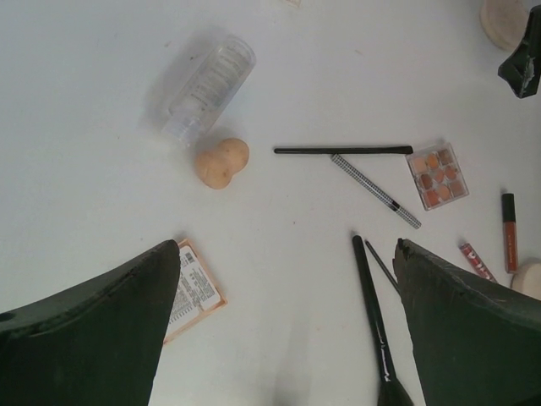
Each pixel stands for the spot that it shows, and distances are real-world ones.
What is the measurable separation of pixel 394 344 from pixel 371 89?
29.3cm

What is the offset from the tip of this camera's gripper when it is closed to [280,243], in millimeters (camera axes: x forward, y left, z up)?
(214, -4, -22)

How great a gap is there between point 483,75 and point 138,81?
45.3 cm

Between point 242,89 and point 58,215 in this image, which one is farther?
point 242,89

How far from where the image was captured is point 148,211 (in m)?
0.333

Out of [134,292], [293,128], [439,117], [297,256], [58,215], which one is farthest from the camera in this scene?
[439,117]

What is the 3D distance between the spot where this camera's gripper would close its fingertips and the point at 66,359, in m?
0.089

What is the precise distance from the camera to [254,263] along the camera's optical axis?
352 mm

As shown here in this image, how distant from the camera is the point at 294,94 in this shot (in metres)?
0.398

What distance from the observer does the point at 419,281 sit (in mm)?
116

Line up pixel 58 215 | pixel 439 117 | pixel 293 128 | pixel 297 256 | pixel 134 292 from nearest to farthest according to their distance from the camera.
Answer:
pixel 134 292 → pixel 58 215 → pixel 297 256 → pixel 293 128 → pixel 439 117

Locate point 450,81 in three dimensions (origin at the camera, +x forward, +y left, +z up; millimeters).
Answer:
(471, -240, 162)

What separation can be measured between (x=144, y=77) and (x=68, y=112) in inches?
2.93

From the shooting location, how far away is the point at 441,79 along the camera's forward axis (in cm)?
46.6

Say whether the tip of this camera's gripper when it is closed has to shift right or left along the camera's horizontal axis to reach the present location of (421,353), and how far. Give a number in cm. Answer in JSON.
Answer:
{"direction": "right", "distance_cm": 4.3}

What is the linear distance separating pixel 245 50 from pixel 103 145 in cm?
15.9

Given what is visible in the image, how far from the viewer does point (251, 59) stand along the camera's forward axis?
35.8cm

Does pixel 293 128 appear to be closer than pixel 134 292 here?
No

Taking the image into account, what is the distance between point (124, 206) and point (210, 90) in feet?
0.422

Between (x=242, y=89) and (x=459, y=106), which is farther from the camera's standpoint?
(x=459, y=106)

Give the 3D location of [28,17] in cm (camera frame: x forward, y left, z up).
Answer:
(33.2, 21.4, 16.5)

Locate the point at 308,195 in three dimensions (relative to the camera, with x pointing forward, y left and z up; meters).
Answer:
(0.381, -0.040, 0.007)

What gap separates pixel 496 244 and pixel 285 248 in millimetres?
285

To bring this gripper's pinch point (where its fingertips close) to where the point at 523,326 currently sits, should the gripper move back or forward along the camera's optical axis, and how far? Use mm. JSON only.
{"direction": "back", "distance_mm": 85}

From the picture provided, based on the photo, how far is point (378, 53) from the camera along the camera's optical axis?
1.452ft

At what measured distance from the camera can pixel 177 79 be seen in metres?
0.362

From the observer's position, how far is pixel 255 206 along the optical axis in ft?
1.190
